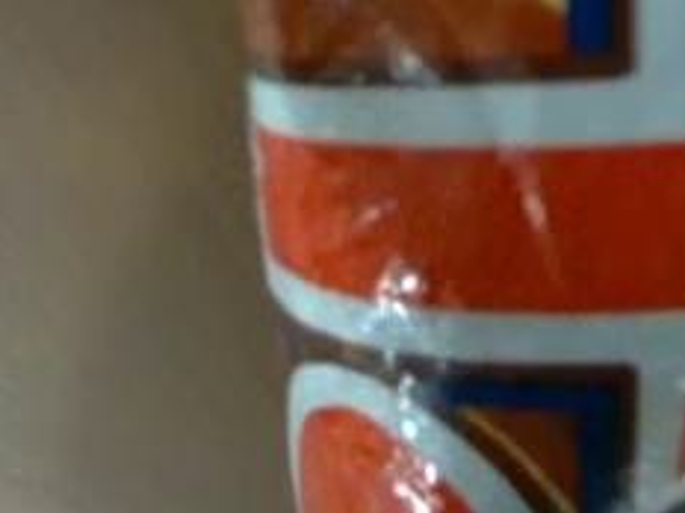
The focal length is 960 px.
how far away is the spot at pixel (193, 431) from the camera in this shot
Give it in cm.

About 15.3 cm.

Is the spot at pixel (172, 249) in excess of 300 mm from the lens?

No.

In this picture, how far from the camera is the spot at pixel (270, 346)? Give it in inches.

About 5.6 in.

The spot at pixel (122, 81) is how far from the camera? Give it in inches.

About 5.2 in.

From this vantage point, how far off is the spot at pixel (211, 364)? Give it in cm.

About 14.7 cm.

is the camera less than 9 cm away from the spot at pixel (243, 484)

No.

